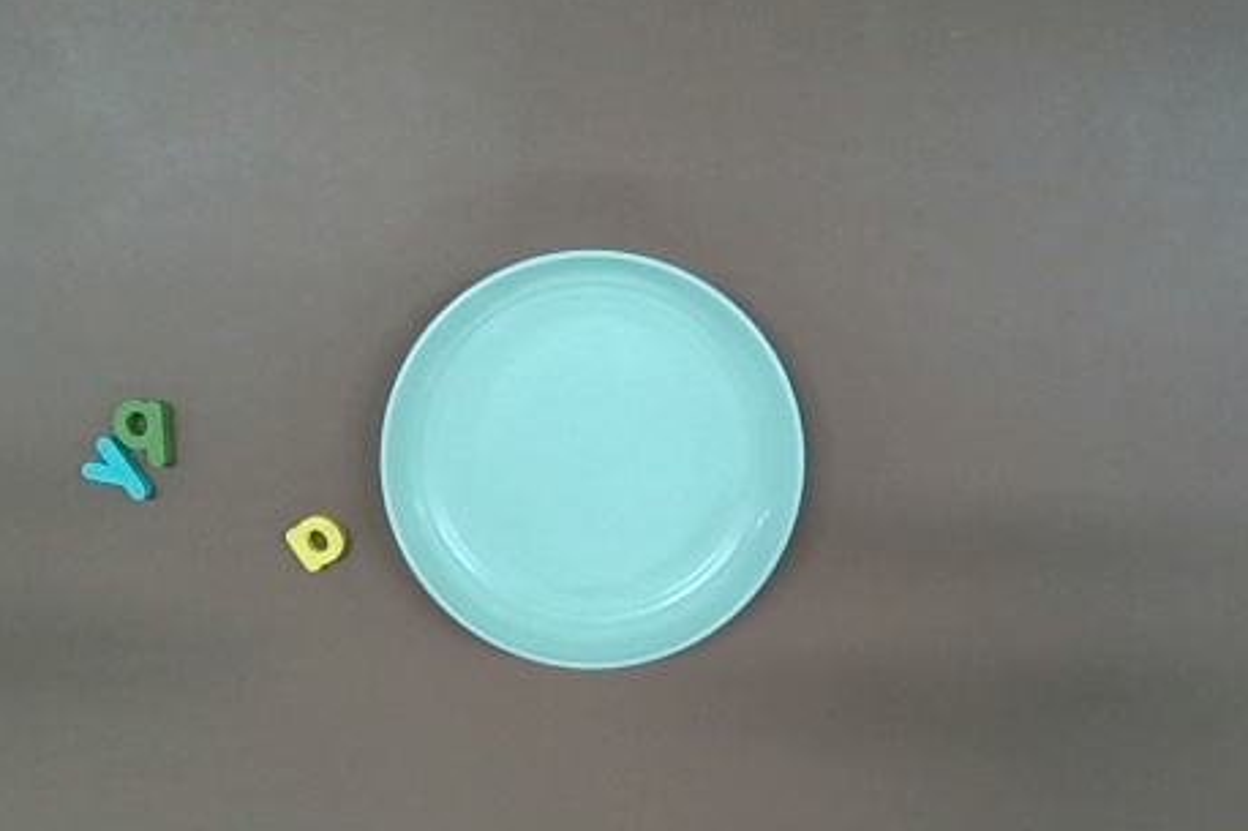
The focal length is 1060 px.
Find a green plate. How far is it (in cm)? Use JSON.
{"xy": [592, 453], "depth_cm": 51.3}
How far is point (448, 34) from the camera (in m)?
0.48
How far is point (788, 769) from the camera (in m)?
0.55
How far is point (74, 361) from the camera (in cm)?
51.2
